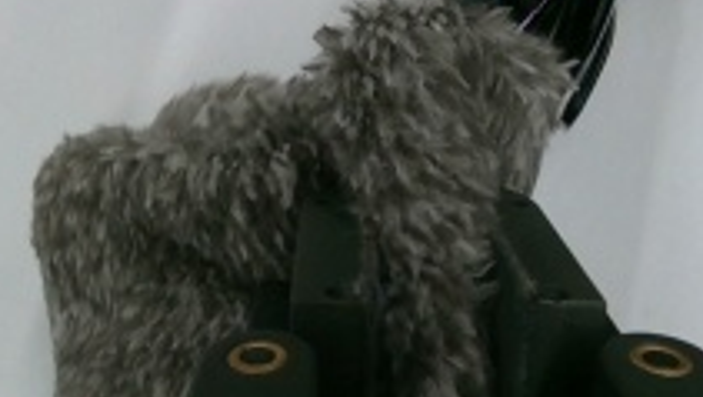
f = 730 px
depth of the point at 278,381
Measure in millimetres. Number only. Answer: 62
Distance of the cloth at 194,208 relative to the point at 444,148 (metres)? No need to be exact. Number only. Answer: 0.03
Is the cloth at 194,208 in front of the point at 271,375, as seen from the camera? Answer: No.
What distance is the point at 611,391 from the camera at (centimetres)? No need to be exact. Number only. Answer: 7
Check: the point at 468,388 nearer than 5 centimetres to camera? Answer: No.
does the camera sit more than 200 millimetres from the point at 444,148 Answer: No.
